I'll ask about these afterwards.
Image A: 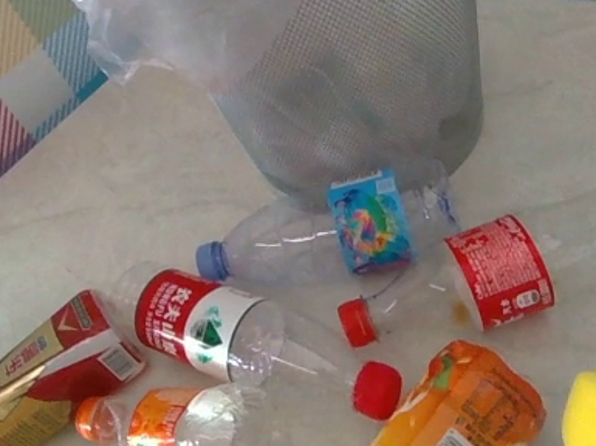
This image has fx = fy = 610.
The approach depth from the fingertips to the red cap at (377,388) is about 0.197 m.
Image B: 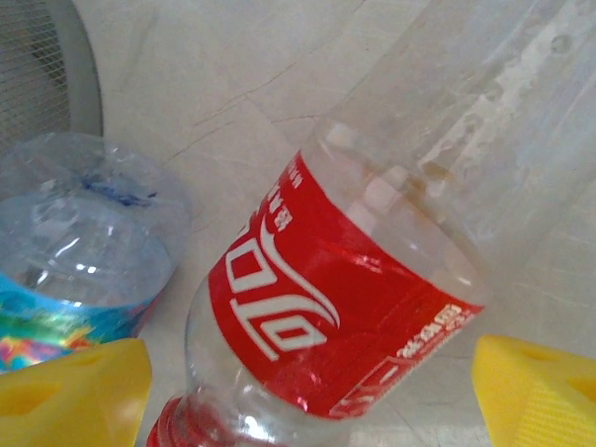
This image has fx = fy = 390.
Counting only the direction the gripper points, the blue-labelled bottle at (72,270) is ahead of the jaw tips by 0.036 m.
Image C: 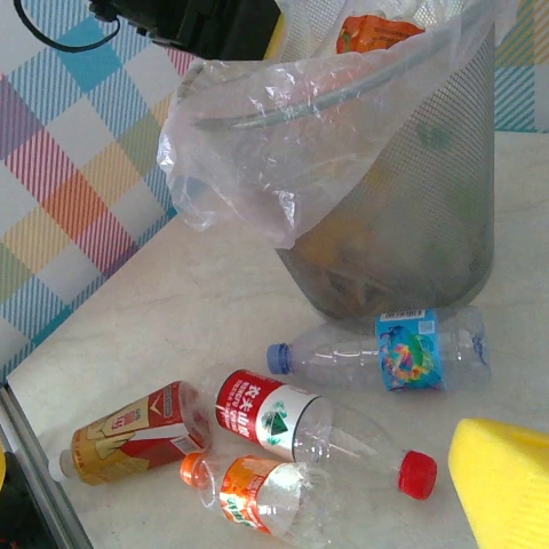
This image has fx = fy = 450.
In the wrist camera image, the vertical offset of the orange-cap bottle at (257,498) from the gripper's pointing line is 0.240 m down.
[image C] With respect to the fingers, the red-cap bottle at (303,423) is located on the right.
